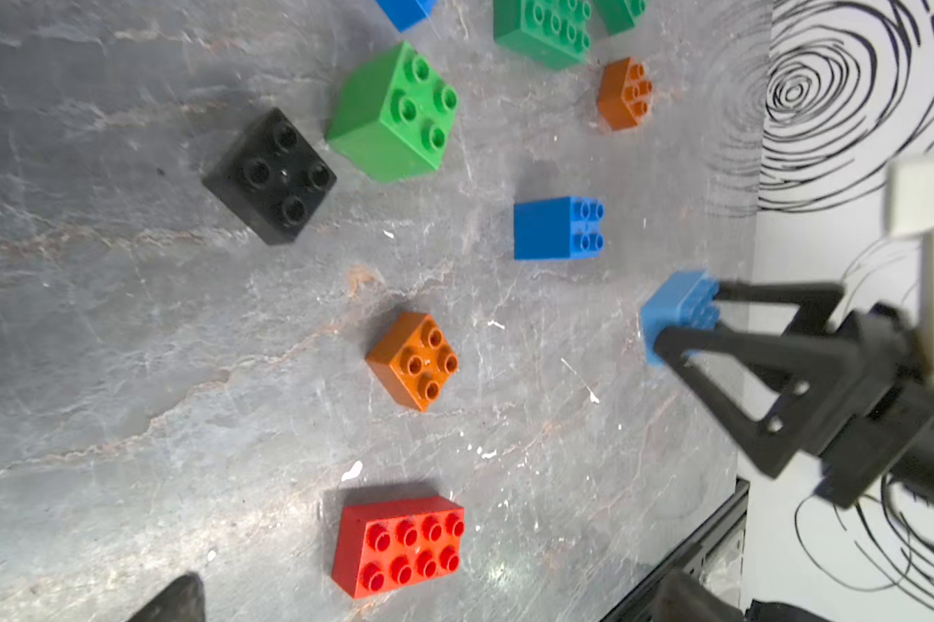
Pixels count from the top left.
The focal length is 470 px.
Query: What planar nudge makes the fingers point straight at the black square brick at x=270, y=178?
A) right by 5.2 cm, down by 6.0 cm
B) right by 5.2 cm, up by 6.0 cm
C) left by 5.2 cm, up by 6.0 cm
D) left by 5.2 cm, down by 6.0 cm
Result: C
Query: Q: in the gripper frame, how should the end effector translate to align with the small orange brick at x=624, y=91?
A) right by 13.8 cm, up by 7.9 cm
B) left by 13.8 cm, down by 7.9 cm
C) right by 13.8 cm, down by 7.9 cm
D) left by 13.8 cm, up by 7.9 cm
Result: A
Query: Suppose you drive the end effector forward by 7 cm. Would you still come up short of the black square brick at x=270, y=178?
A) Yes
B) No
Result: A
